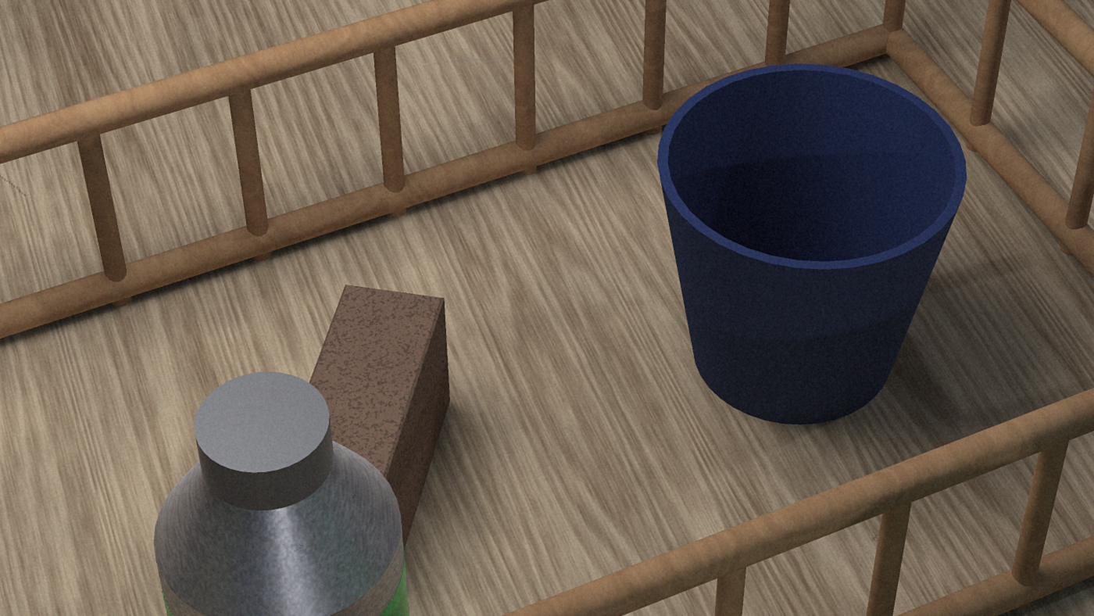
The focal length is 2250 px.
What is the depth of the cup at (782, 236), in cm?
65.8
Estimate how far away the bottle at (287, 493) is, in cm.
52.0
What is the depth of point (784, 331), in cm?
62.6
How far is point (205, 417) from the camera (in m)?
0.50
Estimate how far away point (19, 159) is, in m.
0.75
